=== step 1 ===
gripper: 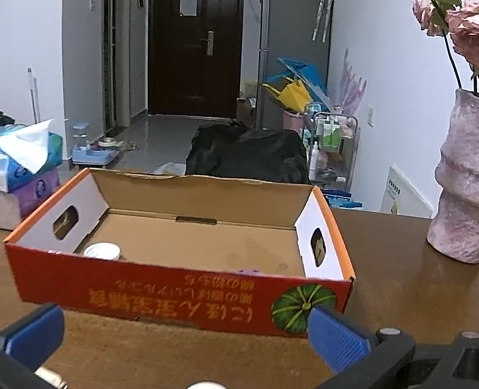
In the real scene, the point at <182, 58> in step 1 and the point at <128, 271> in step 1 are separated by 180.2 inches, point to point.
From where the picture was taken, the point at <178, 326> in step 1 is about 13.1 inches away.
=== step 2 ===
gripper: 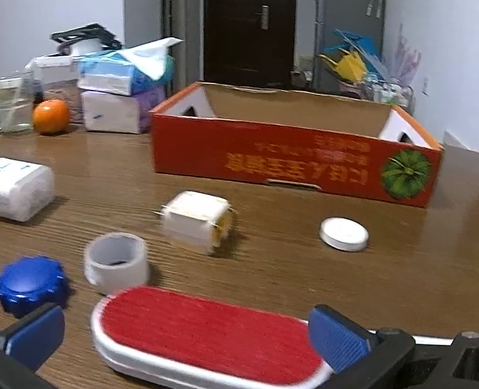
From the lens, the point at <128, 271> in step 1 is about 12.1 inches away.
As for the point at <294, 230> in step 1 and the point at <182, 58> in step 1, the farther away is the point at <182, 58> in step 1.
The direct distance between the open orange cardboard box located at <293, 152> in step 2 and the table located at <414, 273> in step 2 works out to 6.9 inches.
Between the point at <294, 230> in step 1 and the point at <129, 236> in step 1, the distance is 9.0 inches.
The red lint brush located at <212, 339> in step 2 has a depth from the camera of 7.1 inches.
